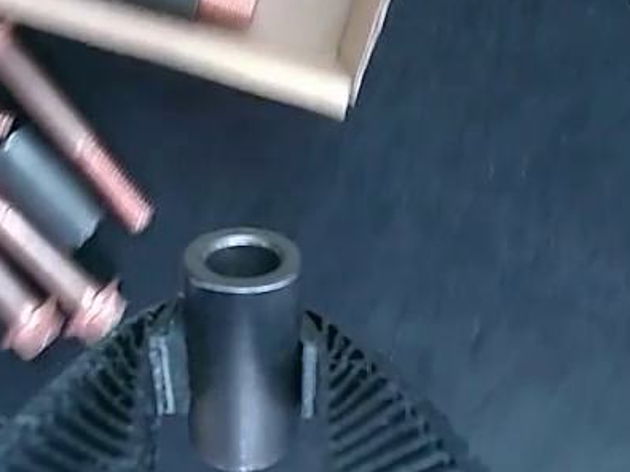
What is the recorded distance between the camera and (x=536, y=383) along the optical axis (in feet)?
0.857

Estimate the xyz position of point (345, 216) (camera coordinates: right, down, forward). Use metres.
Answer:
(0.010, -0.007, 0.236)

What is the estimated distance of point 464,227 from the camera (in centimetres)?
24.1

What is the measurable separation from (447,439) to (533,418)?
0.598ft

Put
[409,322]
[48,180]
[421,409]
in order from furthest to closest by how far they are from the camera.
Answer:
[409,322], [48,180], [421,409]

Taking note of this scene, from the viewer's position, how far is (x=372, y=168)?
0.232 metres

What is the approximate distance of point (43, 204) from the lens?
20.3cm

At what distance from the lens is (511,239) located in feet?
0.802

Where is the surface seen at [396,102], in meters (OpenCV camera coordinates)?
(0.025, -0.042, 0.227)

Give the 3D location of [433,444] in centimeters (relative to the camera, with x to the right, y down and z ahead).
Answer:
(1.5, 2.7, 9.7)

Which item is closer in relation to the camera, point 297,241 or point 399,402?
point 399,402

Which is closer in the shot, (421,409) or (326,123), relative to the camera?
(421,409)

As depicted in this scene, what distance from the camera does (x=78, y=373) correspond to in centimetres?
10.5

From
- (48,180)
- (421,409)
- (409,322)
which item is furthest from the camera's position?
(409,322)

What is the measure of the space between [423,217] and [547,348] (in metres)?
0.065

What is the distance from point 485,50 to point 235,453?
0.501 feet

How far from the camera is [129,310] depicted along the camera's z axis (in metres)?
0.237

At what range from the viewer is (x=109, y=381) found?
0.105 metres

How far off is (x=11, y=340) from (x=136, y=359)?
0.121m

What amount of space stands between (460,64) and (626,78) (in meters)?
0.052

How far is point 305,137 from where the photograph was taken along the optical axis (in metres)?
0.227
